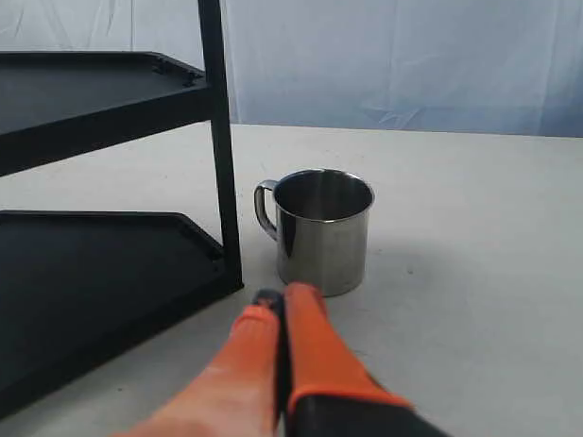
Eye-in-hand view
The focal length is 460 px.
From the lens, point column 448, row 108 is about 69.3 centimetres away.
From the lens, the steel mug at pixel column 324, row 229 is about 35.7 centimetres away.
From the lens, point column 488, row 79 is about 65.6 centimetres away.
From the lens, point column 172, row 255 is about 43.3 centimetres away.
